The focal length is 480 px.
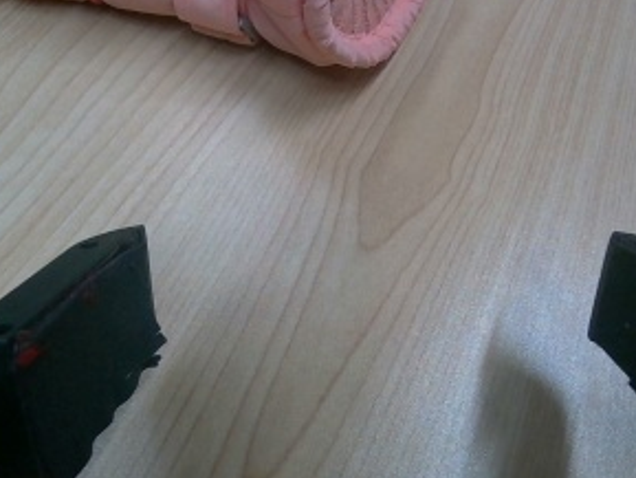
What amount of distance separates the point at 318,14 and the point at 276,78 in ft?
0.108

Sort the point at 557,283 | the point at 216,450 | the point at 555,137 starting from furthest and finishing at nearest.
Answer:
the point at 555,137 → the point at 557,283 → the point at 216,450

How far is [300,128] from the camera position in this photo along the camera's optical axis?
0.467ft

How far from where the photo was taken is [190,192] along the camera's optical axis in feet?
0.426

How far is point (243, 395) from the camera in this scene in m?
0.103

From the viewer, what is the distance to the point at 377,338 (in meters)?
0.110

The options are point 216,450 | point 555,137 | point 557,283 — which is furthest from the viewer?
point 555,137

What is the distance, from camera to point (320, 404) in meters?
0.102

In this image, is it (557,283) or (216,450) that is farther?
(557,283)

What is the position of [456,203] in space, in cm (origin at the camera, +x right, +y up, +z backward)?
(3.8, 1.0, -12.9)

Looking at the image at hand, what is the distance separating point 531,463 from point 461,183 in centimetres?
7.1

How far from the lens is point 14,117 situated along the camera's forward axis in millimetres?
143

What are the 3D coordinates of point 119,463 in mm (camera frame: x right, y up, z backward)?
(-39, -45, -96)

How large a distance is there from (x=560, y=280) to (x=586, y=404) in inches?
1.17

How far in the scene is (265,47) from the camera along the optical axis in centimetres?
16.1

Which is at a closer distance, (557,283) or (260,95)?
(557,283)

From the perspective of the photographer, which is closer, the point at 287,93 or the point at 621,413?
the point at 621,413

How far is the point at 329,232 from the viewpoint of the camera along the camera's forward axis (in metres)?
0.124

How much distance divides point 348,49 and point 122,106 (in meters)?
0.071

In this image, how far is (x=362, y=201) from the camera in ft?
0.424

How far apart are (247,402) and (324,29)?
0.316 feet

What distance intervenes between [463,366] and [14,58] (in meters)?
0.165

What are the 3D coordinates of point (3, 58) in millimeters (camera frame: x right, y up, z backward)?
(-102, 59, -156)
